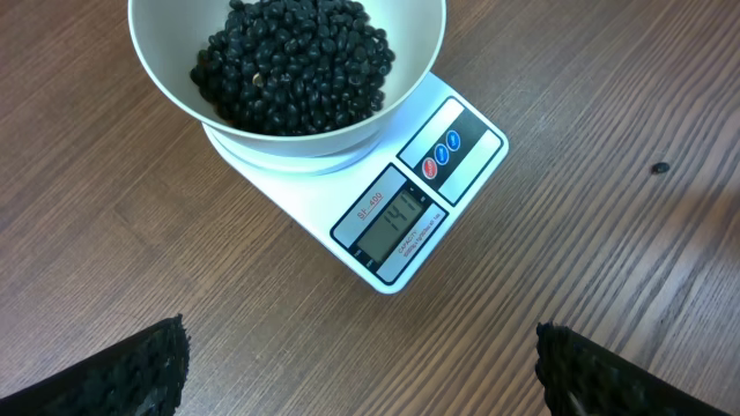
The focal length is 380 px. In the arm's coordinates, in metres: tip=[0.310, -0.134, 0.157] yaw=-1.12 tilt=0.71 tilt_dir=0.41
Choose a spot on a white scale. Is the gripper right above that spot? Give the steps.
White scale: at (378, 197)
Spot straight below the gripper: (359, 319)
Error right in the picture: about 0.011 m
Error up in the picture: about 0.083 m
Picture right, in the arm's axes = (cos(yaw), sin(yaw)) = (cos(-1.12), sin(-1.12)) = (0.436, -0.900)
Picture up, in the arm's axes = (-sin(yaw), cos(yaw)) = (0.900, 0.436)
Move = error right * picture right + error up * picture up = 0.011 * (0.436, -0.900) + 0.083 * (0.900, 0.436) = (0.079, 0.026) m
Goal = tip + move = (0.310, -0.134) + (0.079, 0.026) = (0.389, -0.108) m
Length of the move = sqrt(0.079^2 + 0.026^2) = 0.083 m
Lined up (within 0.02 m)? 0.083 >= 0.02, so no
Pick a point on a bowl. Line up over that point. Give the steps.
Bowl: at (174, 24)
Spot straight below the gripper: (359, 319)
Error right in the picture: about -0.115 m
Error up in the picture: about 0.169 m
Picture right, in the arm's axes = (cos(yaw), sin(yaw)) = (cos(-1.12), sin(-1.12)) = (0.436, -0.900)
Picture up, in the arm's axes = (-sin(yaw), cos(yaw)) = (0.900, 0.436)
Move = error right * picture right + error up * picture up = -0.115 * (0.436, -0.900) + 0.169 * (0.900, 0.436) = (0.102, 0.177) m
Goal = tip + move = (0.310, -0.134) + (0.102, 0.177) = (0.412, 0.043) m
Length of the move = sqrt(0.102^2 + 0.177^2) = 0.204 m
Already lined up (within 0.02 m)? 0.204 >= 0.02, so no
